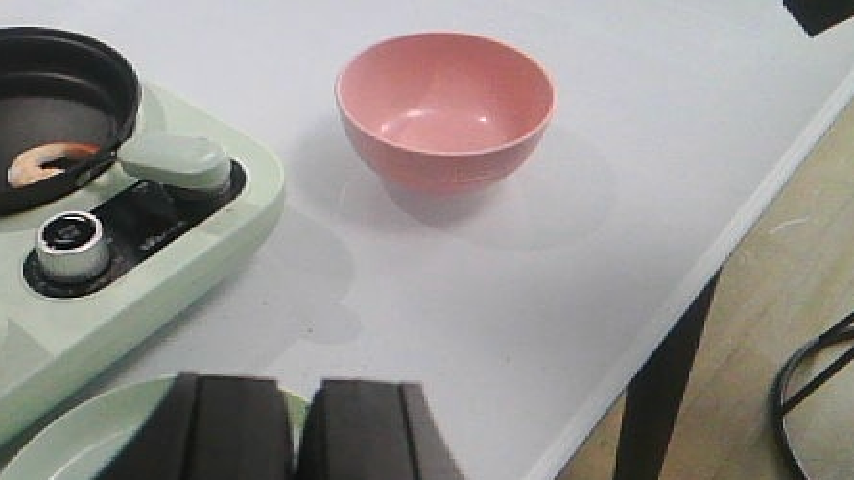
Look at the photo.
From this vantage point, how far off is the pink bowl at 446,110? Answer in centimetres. 63.3 cm
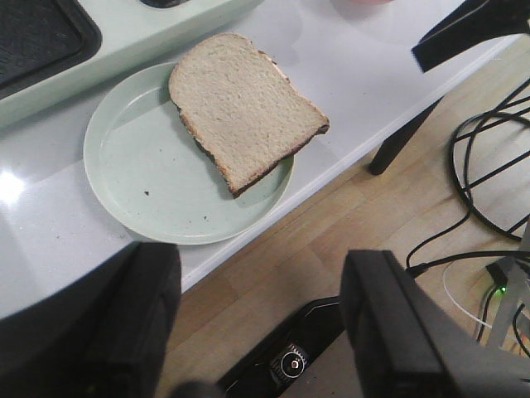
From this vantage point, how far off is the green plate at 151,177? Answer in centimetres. 36.2 cm
